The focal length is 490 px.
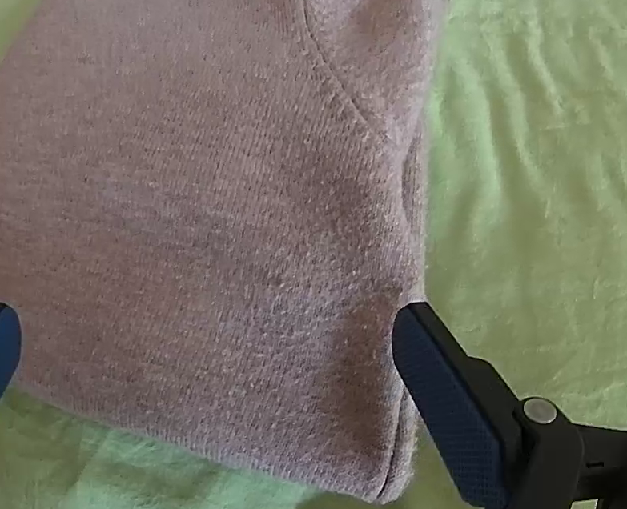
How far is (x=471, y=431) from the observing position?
8.4 centimetres

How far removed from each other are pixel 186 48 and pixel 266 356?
135 millimetres

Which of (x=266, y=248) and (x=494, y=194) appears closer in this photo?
(x=266, y=248)

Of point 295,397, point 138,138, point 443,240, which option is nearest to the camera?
point 295,397

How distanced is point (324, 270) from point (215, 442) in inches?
2.56

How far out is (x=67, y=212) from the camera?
17.4 centimetres

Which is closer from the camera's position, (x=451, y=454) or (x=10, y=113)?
(x=451, y=454)

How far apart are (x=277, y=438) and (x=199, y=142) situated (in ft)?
0.352

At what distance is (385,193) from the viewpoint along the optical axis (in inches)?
6.30

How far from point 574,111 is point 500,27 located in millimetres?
76

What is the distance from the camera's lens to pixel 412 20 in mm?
197

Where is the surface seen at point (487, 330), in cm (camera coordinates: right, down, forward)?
(6.7, 3.0, 17.9)

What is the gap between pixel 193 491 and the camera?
16.3 cm

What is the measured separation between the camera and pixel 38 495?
0.530 ft

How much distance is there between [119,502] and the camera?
16.0 centimetres

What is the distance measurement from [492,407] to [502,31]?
0.796 feet

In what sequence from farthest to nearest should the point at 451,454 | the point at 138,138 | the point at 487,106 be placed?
the point at 487,106
the point at 138,138
the point at 451,454

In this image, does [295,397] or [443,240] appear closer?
[295,397]

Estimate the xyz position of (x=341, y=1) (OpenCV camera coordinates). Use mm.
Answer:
(18, -118, 212)

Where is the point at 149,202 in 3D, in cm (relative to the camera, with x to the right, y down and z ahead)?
(-5.9, -1.8, 17.0)

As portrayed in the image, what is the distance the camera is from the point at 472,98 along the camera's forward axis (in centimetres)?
23.6

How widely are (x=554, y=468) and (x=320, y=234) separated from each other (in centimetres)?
11.1

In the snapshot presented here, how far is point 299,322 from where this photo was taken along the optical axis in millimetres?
160
